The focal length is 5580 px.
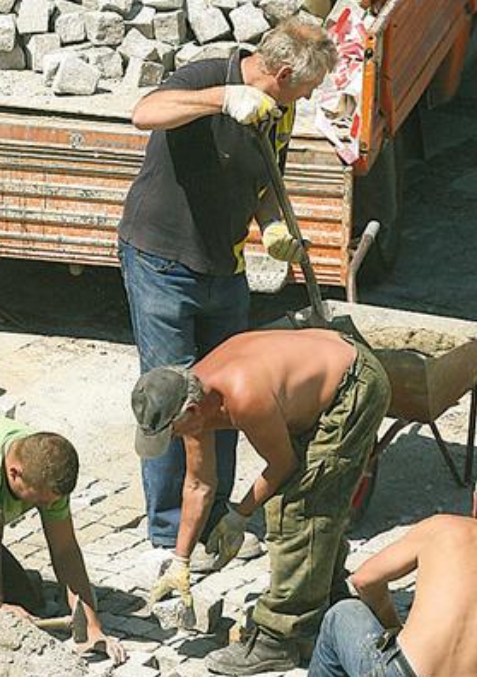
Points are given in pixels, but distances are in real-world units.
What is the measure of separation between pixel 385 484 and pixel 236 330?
122 centimetres

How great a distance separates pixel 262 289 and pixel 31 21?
220cm

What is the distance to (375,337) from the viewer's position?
1953cm

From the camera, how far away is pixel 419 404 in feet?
62.0

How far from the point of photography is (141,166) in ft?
65.8

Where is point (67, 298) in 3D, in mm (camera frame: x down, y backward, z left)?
(-164, -22726, 696)

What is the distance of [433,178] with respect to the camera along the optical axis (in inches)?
995

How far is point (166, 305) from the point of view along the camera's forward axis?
18.7 meters

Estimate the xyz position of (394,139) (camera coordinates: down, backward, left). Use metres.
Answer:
(-0.81, -22.76, -0.64)

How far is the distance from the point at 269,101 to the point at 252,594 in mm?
1711

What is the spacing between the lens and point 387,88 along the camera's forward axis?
2118 cm

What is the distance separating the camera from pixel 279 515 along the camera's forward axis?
1736cm

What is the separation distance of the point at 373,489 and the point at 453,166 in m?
6.18

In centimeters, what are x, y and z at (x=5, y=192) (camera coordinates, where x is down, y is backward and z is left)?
(-55, -2109, 88)

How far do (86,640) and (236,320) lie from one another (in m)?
2.17

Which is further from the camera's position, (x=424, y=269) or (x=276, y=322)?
(x=424, y=269)

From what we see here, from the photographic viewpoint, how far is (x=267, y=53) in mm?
18047

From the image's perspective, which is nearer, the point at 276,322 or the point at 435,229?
the point at 276,322

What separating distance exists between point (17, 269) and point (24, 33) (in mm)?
1335

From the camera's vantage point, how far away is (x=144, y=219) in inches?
735
